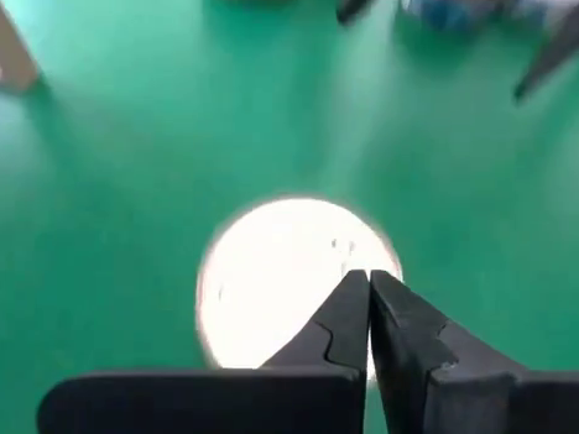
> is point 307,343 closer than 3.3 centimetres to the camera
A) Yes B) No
B
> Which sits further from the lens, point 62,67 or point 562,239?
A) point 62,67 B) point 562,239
A
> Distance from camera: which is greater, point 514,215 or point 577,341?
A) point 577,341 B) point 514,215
B
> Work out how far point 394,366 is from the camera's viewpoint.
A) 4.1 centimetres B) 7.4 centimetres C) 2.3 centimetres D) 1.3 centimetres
B
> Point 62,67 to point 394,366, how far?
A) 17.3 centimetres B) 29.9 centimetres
B
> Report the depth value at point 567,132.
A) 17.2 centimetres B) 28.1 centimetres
B
